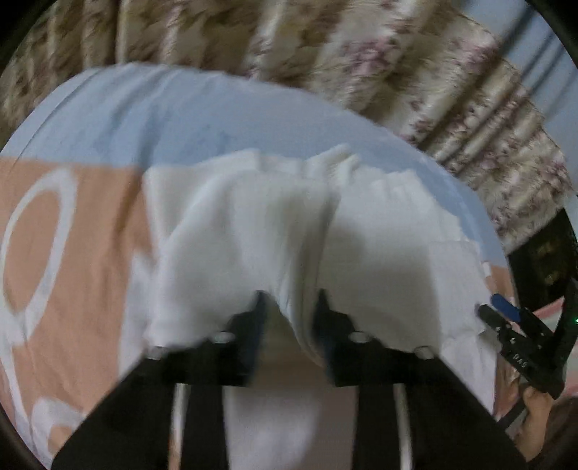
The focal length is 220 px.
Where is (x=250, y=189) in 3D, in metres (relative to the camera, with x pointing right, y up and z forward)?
(-0.026, 0.033, 0.148)

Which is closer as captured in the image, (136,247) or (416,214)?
(136,247)

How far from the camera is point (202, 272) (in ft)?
0.365

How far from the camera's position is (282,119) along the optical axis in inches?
9.62

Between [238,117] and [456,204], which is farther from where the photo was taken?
[456,204]

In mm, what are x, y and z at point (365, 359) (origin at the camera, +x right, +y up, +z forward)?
(25, -41, 63)

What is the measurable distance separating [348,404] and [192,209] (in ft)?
0.549

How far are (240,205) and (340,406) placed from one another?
0.496 feet

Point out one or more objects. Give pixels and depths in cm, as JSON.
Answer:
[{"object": "sweater", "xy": [253, 231], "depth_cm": 13.0}]

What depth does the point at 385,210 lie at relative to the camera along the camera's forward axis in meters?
0.220

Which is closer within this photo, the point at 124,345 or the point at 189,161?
the point at 124,345

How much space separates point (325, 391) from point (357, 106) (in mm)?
542

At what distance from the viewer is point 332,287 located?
0.506 feet

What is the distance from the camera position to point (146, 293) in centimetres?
11.1

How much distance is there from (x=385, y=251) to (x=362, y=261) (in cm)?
3.2

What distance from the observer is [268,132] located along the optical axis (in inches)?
8.76

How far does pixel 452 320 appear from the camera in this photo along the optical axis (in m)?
0.181

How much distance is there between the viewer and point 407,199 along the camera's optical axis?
25.0cm
